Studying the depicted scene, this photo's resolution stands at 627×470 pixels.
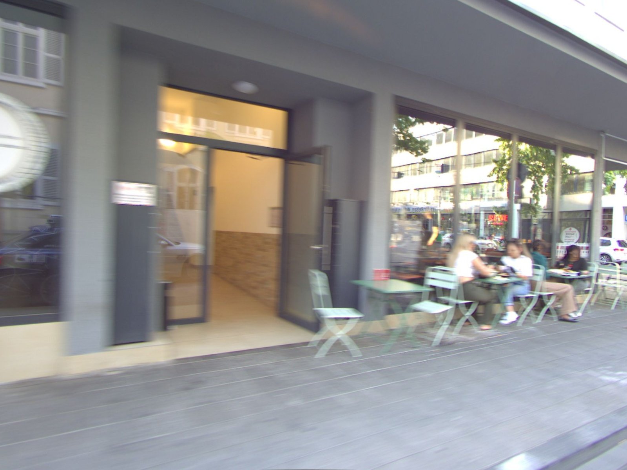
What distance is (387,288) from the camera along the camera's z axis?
4.63 m

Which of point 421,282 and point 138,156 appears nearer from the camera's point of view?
point 138,156

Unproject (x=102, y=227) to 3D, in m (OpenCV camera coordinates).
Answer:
(-1.94, -0.07, 3.54)

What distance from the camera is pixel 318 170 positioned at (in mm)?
4967

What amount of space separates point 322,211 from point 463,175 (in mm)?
40042

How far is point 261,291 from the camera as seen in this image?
6.71m

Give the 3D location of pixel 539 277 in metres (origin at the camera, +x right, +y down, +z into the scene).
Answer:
(3.66, 0.67, 6.27)

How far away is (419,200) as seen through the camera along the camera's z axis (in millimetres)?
46543

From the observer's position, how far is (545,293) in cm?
671

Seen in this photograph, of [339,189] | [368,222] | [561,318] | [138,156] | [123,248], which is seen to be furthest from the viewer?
[561,318]

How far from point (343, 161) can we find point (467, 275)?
7.83 feet

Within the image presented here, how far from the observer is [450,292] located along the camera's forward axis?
17.9 ft

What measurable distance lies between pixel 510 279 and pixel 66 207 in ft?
18.5

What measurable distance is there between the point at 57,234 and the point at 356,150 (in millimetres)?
3615

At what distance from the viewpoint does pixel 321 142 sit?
5.37 m

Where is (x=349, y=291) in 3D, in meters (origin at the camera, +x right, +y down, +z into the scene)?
(0.48, 0.72, 5.16)

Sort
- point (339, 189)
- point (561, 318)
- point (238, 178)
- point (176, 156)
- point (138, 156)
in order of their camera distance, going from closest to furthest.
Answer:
point (138, 156) < point (339, 189) < point (561, 318) < point (238, 178) < point (176, 156)

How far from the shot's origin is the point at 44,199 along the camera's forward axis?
3.37 metres

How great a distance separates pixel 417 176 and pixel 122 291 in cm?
4625

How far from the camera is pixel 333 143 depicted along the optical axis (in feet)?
18.0

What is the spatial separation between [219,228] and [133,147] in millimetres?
4727

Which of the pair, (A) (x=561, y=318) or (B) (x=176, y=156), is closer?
(A) (x=561, y=318)

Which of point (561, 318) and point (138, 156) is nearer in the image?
point (138, 156)
